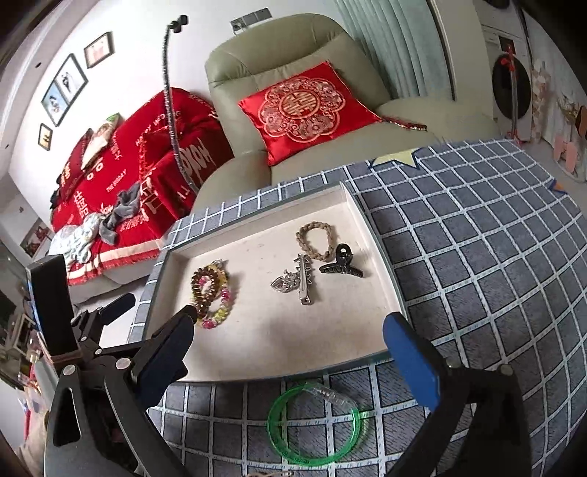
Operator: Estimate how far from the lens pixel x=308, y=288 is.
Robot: Approximately 22.1cm.
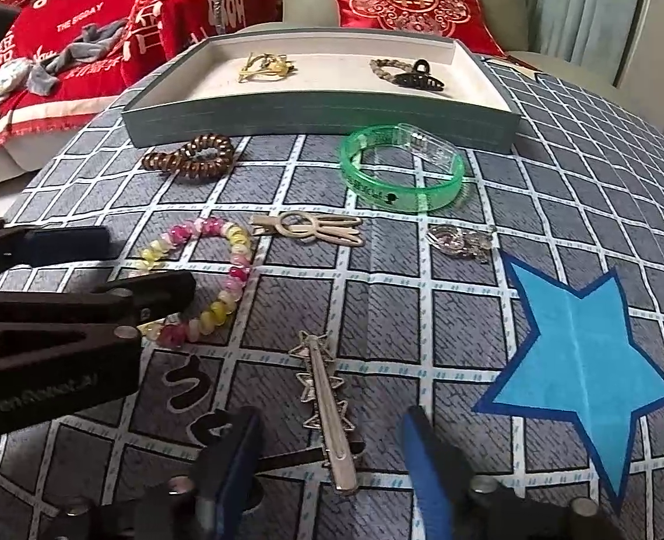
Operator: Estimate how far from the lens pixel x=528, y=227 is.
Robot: Approximately 18.7cm.
